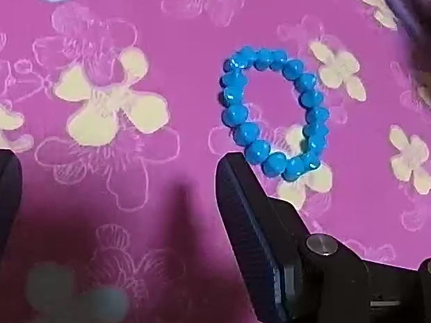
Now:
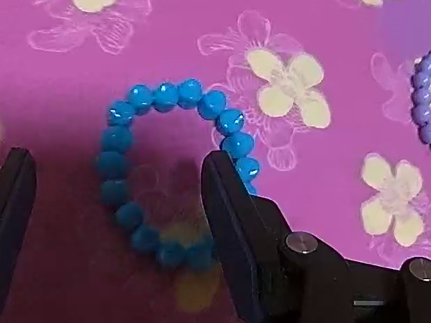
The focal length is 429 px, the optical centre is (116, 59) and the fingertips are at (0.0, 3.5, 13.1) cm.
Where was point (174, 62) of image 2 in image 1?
[264, 38]
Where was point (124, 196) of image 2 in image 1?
[242, 119]
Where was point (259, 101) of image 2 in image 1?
[320, 75]
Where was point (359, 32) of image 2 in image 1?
[382, 45]
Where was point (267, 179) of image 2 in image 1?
[330, 126]
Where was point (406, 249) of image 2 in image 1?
[422, 197]
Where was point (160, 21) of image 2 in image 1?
[251, 11]
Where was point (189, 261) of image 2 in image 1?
[289, 170]
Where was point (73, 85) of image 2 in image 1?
[196, 42]
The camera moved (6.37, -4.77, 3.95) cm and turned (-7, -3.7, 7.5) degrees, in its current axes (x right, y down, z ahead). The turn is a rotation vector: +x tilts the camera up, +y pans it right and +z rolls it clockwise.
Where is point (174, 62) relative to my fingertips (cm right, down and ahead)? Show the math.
In image 1: (264, 38)
Lens distortion: small
With the camera's turn undone = (264, 38) rotated by (7, 3.7, -7.5) degrees = (291, -38)
Shift in x = 291 - 174 = 117 px
Pixels from centre = 291 - 116 = 175 px
Depth = (focal length · move right - pixels from centre · move ahead) / shift = (429 · 6.37 - 175 · 3.95) / 117 = (2732.73 - 691.25) / 117 = 2041.48 / 117 = 17.4 cm
Right of the camera = (x - centre x) · depth / focal length = (174 - 116) · 17.4 / 429 = 2.4 cm
Down from the camera = (y - centre y) · depth / focal length = (62 - 59) · 17.4 / 429 = 0.1 cm
Offset = (right, down, depth) - fingertips = (2.4, 0.1, 17.4) - (0.0, 3.5, 13.1) = (2.4, -3.4, 4.3) cm
Between the fingers? no
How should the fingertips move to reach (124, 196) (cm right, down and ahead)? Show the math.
In image 1: (242, 119)
Lens distortion: small
With the camera's turn undone = (242, 119) rotated by (7, 3.7, -7.5) degrees = (275, 48)
Shift in x = 275 - 124 = 151 px
Pixels from centre = 275 - 116 = 159 px
Depth = (focal length · move right - pixels from centre · move ahead) / shift = (429 · 6.37 - 159 · 3.95) / 151 = (2732.73 - 628.05) / 151 = 2104.68 / 151 = 13.9 cm
Right of the camera ≈ 0.3 cm
Down from the camera ≈ 4.6 cm
Offset = (right, down, depth) - fingertips = (0.3, 4.6, 13.9) - (0.0, 3.5, 13.1) = (0.3, 1.1, 0.8) cm
Between the fingers? maybe
